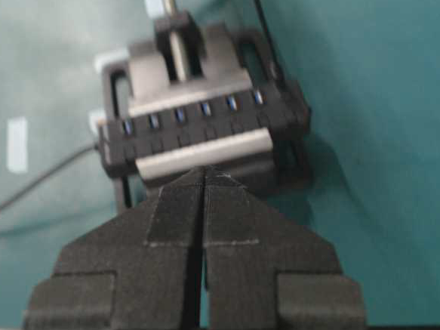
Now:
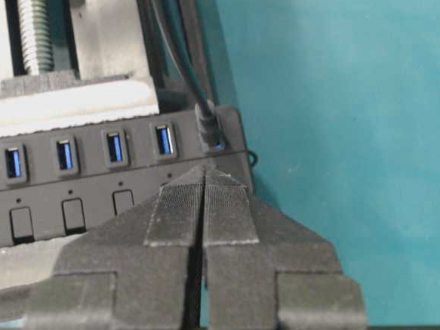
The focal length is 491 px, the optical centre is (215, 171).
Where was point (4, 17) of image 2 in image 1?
[162, 63]
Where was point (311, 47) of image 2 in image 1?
[340, 67]
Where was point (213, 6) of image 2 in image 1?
[277, 54]
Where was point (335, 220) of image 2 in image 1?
[370, 157]
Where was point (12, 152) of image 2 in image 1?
[176, 110]
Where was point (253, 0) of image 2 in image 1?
[301, 48]
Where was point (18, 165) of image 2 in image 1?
[179, 115]
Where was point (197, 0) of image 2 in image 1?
[267, 51]
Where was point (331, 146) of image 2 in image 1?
[361, 117]
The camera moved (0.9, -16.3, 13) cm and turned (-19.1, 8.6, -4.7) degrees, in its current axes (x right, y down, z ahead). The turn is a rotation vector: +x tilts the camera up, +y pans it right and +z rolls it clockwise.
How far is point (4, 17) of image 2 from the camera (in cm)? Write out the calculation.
In image 1: (162, 63)
Lens distortion: small
Without the rotation = (162, 63) rotated by (19.1, -8.6, 4.7) degrees = (89, -145)
Shift in y = -145 - 17 = -162 px
Pixels from centre = -145 - 171 = -316 px
Depth = (focal length * move down - pixels from centre * move ahead) / shift = (491 * (-16.3) - (-316) * 13) / (-162) = (-8003.3 - (-4108)) / (-162) = -3895.3 / (-162) = 24.0 cm
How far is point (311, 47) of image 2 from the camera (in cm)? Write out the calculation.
In image 1: (340, 67)
Lens distortion: small
Without the rotation = (340, 67) rotated by (19.1, -8.6, 4.7) degrees = (291, -109)
Shift in y = -109 - 47 = -156 px
Pixels from centre = -109 - 171 = -280 px
Depth = (focal length * move down - pixels from centre * move ahead) / shift = (491 * (-16.3) - (-280) * 13) / (-156) = (-8003.3 - (-3640)) / (-156) = -4363.3 / (-156) = 28.0 cm
